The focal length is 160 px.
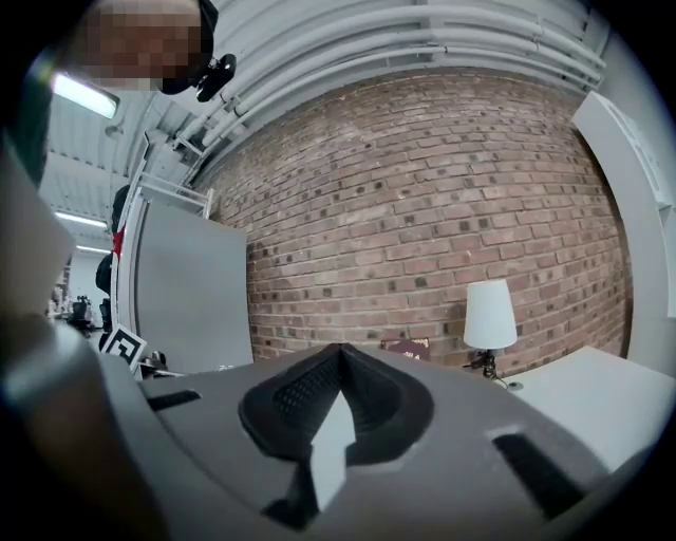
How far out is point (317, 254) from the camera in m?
0.687

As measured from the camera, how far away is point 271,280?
0.772 metres

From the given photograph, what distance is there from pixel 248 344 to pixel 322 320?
0.428 m

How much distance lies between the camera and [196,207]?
1.009 m

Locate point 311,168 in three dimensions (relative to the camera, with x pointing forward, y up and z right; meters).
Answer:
(0.754, 0.515, -0.152)

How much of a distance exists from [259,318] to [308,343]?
1.078ft

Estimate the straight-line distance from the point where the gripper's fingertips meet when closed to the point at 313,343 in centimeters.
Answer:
62.8

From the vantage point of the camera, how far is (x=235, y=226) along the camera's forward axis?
0.949m

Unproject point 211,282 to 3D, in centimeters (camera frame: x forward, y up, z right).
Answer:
(57.8, -7.0, -55.2)

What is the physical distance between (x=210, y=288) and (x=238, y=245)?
0.256m

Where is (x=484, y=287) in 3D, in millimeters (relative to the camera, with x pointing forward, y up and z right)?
(333, -56, 380)

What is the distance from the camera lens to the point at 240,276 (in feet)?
2.354

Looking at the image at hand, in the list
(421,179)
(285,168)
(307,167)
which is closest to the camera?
(421,179)

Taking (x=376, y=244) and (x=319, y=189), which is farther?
(x=319, y=189)

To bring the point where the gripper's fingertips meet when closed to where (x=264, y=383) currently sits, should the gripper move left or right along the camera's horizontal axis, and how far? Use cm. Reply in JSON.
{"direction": "left", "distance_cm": 2.5}

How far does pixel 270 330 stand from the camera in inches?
29.42

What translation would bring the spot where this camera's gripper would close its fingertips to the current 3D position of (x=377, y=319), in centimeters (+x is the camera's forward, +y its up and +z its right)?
(46.1, -14.4, 14.7)

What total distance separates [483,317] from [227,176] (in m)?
1.801

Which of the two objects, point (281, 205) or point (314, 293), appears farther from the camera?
point (281, 205)

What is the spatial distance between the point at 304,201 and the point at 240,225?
512mm

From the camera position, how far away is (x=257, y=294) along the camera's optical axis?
0.804 metres

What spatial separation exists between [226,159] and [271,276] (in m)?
1.409

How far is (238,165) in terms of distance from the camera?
1.064 meters

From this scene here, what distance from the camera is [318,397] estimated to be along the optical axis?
0.252ft

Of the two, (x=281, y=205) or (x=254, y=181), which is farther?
(x=254, y=181)

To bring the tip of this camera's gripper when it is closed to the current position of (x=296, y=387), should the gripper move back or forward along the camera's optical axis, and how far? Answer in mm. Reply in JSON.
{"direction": "back", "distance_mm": 45}

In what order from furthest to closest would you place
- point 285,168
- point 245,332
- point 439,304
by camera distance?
1. point 285,168
2. point 245,332
3. point 439,304
